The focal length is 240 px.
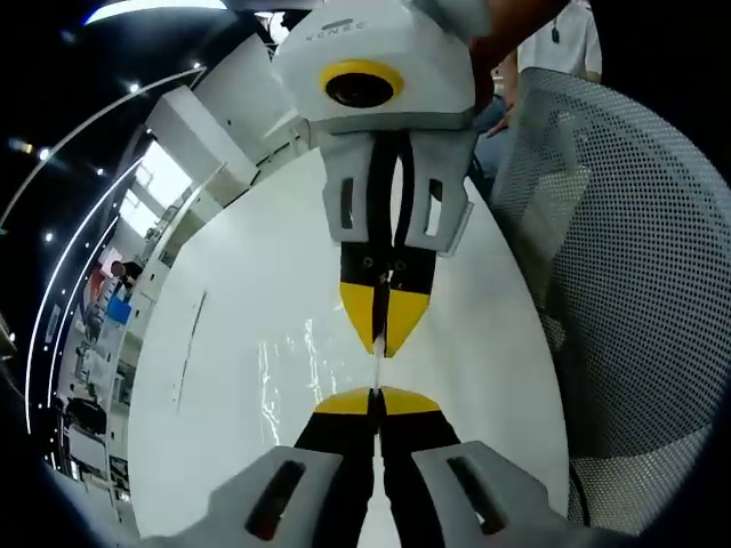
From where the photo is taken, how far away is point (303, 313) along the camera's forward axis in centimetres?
28.7

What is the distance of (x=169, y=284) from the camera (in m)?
0.74

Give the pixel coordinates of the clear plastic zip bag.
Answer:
[288,371]

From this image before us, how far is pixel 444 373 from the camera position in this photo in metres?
0.18

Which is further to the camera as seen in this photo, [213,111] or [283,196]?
[213,111]

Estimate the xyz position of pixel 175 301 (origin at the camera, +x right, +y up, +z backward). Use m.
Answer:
(-0.631, -0.087, -0.584)

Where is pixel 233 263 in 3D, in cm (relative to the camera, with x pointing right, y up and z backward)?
(-30.4, 2.6, -47.1)

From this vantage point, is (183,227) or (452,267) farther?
(183,227)

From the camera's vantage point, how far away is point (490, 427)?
13.6 centimetres

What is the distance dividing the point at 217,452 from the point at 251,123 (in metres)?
4.68

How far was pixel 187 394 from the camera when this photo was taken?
1.027 ft

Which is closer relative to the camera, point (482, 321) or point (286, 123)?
point (482, 321)

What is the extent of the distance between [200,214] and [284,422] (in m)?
2.91

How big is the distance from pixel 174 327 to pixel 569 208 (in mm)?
812

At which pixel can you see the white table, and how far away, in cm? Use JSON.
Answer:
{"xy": [227, 343], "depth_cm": 32.9}

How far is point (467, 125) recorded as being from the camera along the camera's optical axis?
8.9 centimetres

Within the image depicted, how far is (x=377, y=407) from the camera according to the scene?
0.10 m

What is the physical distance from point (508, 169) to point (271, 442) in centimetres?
38.9

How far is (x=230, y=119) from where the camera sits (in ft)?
10.32
